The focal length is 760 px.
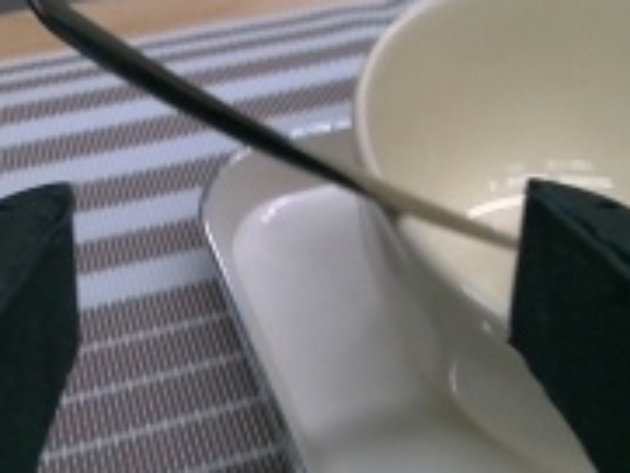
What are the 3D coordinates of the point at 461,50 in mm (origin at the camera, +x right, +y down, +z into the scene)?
(34, -45, 184)

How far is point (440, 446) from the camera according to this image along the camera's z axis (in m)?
0.178

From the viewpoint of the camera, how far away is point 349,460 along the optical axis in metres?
0.174

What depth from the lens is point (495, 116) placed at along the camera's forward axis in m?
0.197

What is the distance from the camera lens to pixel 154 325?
0.630 feet

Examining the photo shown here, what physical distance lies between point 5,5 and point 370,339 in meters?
1.307

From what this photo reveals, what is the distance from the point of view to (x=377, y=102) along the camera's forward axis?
0.160 m

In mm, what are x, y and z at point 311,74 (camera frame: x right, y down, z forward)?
(-2, -57, 265)

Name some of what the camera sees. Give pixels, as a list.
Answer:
- spoon handle (210, 106)

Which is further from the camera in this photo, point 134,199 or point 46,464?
point 134,199

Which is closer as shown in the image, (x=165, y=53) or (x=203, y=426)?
(x=203, y=426)

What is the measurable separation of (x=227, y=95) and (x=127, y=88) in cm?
3.5

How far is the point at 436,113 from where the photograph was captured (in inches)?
7.28

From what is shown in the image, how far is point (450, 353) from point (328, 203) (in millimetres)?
90

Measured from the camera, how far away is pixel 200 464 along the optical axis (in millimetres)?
170

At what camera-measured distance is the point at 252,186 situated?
8.43 inches

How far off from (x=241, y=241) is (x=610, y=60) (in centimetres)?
10.5
